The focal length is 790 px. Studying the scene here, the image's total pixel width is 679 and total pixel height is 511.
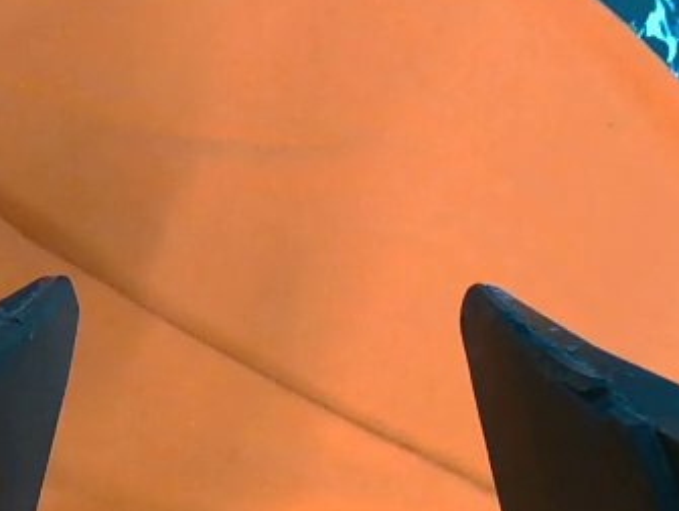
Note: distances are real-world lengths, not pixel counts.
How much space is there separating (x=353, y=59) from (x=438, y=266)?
84 mm

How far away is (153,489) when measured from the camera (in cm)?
23.1

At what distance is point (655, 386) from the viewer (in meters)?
0.10

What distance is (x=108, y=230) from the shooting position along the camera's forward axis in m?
0.22

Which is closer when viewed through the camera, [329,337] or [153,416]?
[153,416]

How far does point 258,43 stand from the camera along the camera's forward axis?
0.826 ft

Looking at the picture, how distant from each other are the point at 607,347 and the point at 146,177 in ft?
0.77

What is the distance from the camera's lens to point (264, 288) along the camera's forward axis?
255 millimetres

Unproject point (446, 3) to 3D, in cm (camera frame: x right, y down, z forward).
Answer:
(4.1, -9.8, 30.4)

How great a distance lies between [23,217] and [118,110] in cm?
4.1

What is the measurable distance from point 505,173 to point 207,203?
0.14 m

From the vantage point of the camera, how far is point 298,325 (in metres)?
0.26

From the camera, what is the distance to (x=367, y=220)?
0.921ft

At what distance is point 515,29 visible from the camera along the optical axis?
0.33 metres

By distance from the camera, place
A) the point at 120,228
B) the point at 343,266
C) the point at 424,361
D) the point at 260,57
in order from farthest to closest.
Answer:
1. the point at 424,361
2. the point at 343,266
3. the point at 260,57
4. the point at 120,228

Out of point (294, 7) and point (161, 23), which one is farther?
point (294, 7)

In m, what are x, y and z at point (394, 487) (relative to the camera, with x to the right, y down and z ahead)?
(0.019, 0.082, 0.289)

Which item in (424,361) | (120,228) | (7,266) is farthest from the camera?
(424,361)

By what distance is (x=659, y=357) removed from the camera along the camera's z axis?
394 millimetres

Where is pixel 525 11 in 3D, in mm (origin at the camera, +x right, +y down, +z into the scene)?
(78, -103, 332)

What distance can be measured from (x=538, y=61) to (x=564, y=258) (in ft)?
0.28

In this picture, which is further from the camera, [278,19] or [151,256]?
[278,19]
